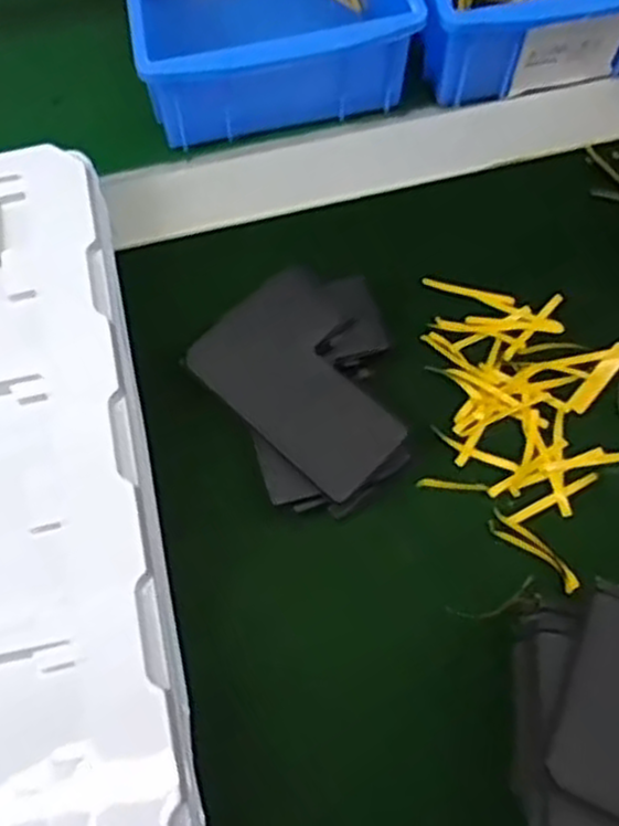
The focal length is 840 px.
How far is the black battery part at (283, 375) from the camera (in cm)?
33.9
